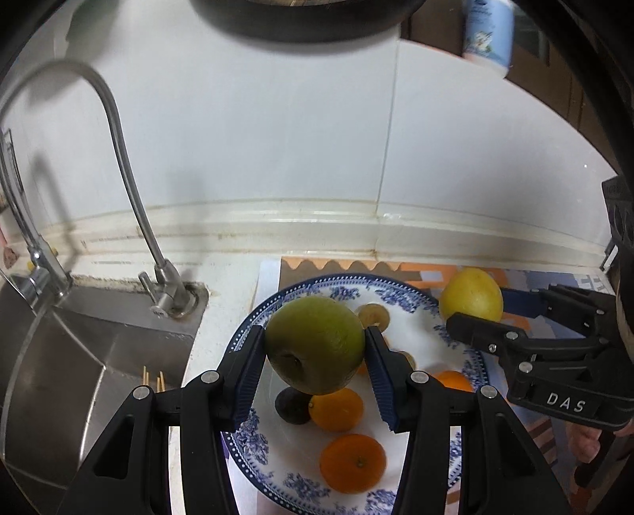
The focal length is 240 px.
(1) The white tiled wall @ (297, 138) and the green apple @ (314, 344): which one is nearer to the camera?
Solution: The green apple, by the look of it.
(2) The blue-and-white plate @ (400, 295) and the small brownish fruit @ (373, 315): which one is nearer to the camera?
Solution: The small brownish fruit, by the look of it.
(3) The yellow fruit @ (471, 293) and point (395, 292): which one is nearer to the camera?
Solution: The yellow fruit @ (471, 293), by the look of it.
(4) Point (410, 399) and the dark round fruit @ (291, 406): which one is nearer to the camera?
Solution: Point (410, 399), by the look of it.
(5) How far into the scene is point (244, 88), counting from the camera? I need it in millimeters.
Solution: The camera is 175 mm from point (244, 88).
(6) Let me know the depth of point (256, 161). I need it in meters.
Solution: That's 0.229 m.
